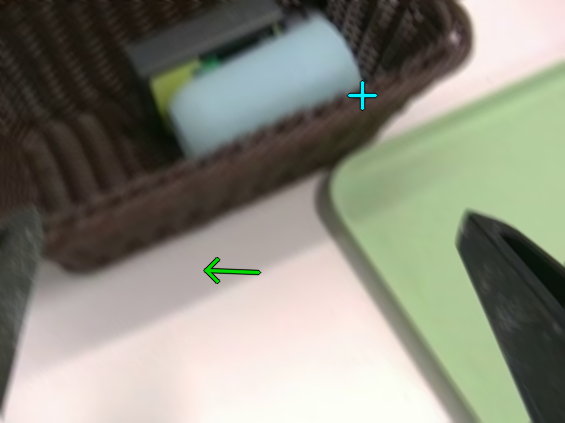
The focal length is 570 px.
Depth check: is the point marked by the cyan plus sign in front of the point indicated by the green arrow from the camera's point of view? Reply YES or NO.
YES
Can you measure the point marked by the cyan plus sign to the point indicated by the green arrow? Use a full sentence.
Measured point to point, the point marked by the cyan plus sign and the point indicated by the green arrow are 5.6in apart.
